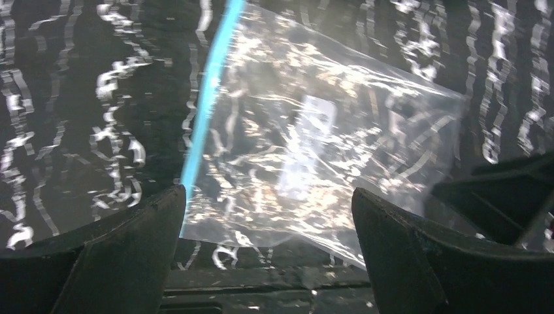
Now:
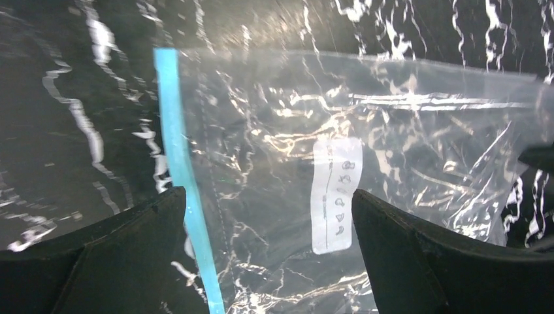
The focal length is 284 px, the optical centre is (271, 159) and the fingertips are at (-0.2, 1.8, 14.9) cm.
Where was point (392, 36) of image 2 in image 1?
[422, 32]
